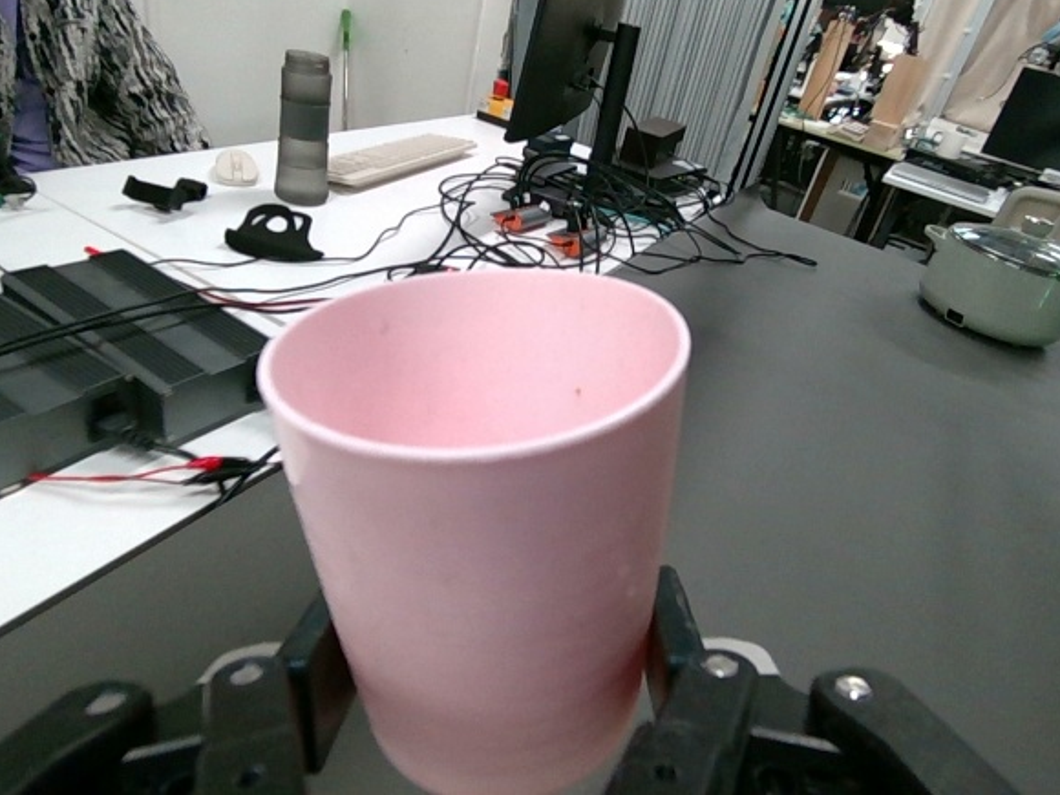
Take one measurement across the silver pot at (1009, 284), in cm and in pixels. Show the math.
Actual span: about 20.0 cm
Opposite edges: (1015, 230), (1024, 345)
Span in pixels = sqrt((1024 - 1015)^2 + (345 - 230)^2) = 115 px
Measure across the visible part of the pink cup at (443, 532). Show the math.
Actual span: about 5.2 cm
Opposite edges: (306, 532), (662, 532)
Span in pixels = 662 - 306 = 356 px
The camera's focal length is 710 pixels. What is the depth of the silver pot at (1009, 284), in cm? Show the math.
Depth = focal length * actual span / span in pixels = 710 * 20.0 / 115 = 123.5 cm
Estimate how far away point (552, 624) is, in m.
0.098
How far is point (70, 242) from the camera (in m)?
0.829
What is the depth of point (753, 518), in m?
0.654
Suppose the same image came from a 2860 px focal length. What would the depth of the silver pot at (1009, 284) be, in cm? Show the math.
Depth = focal length * actual span / span in pixels = 2860 * 20.0 / 115 = 497.4 cm
